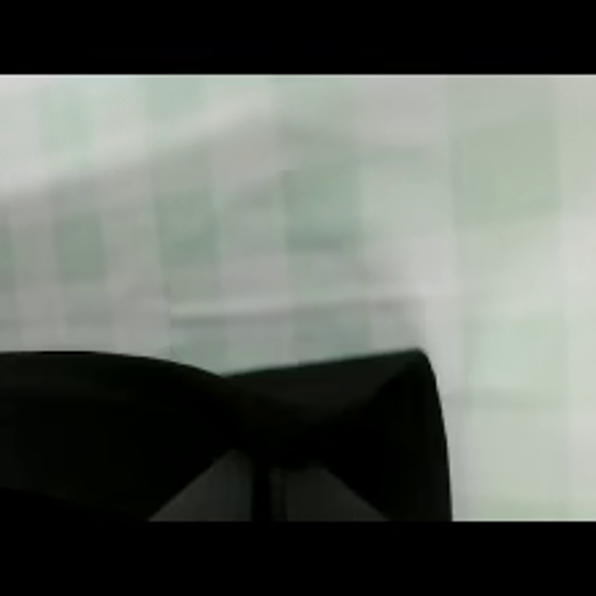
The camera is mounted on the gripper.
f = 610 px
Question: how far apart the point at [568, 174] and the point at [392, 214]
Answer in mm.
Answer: 72 mm.

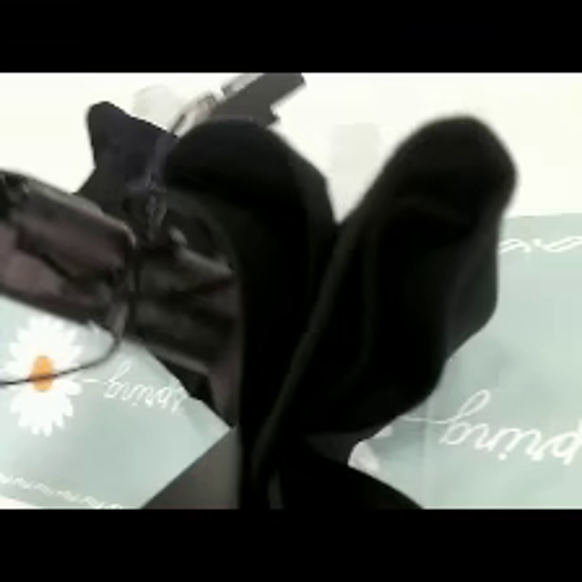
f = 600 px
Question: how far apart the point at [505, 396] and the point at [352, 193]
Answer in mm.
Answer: 181 mm.

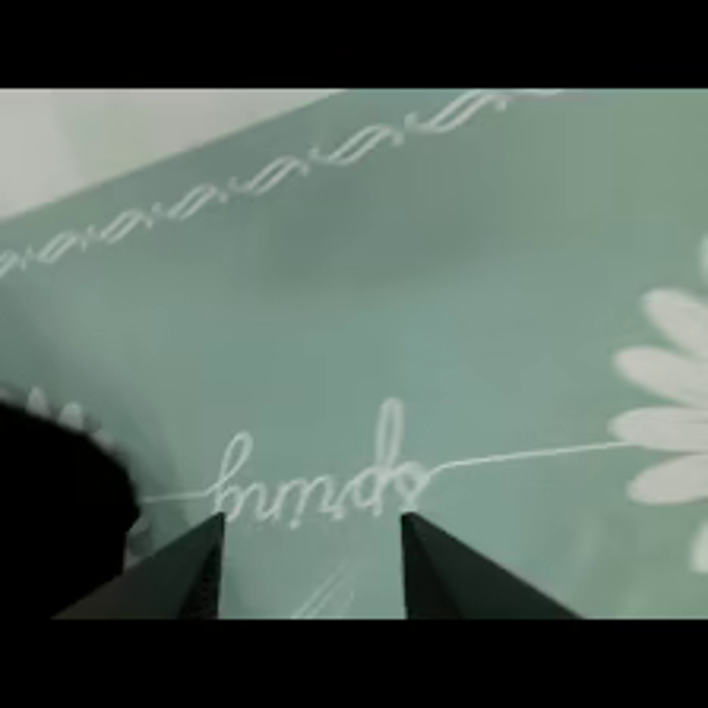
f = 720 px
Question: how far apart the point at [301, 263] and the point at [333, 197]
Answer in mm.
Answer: 27 mm.

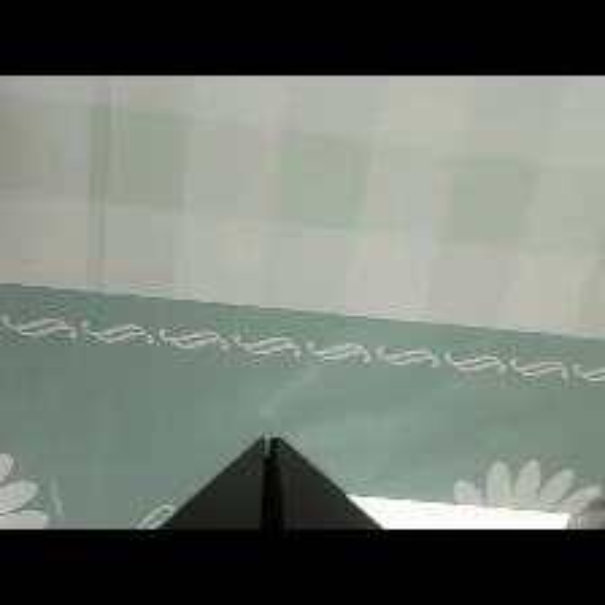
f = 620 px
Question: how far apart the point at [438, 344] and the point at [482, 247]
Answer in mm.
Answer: 54 mm.

